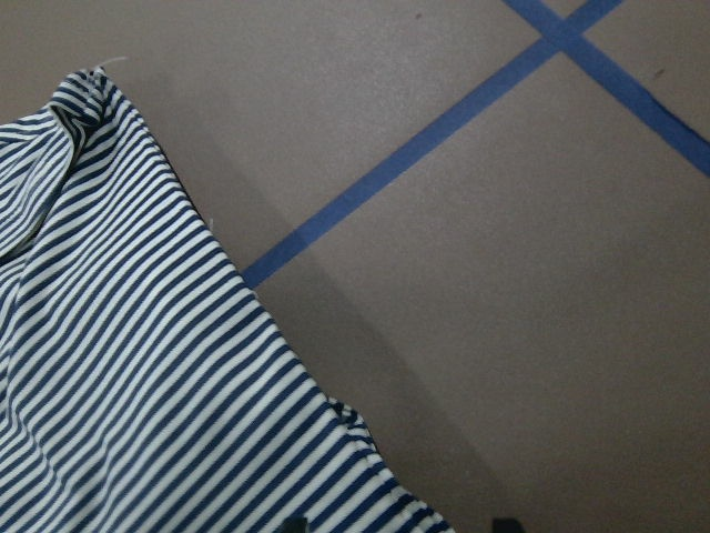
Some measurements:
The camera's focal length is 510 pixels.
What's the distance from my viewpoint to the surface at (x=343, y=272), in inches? Roughly 8.1 inches from the viewpoint.
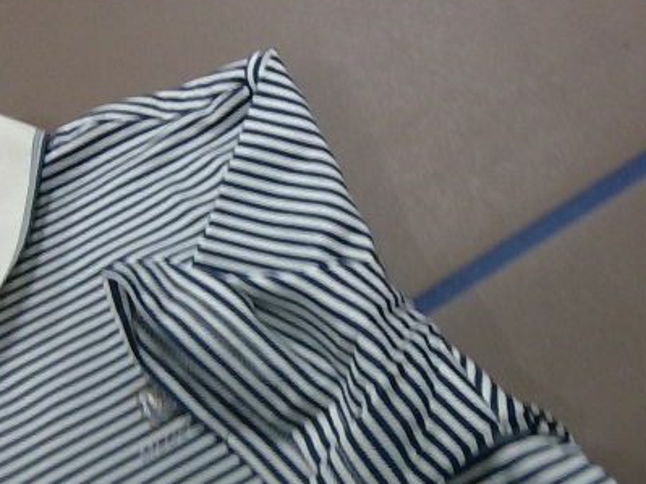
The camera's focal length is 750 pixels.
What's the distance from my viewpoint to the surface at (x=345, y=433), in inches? Roughly 10.3 inches from the viewpoint.
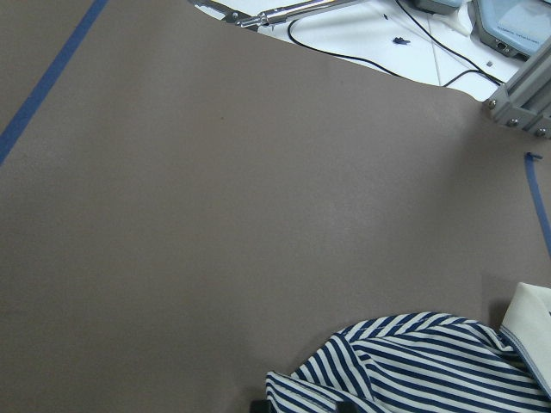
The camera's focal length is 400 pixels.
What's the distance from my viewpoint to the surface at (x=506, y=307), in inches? Roughly 10.9 inches from the viewpoint.
